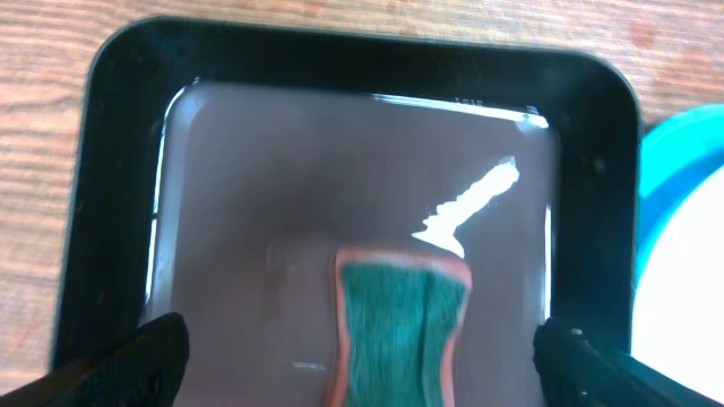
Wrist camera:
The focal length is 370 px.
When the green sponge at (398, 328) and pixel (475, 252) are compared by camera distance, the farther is pixel (475, 252).
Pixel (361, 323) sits 13.4 centimetres from the camera.
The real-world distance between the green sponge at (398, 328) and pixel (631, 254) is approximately 8.2 centimetres.
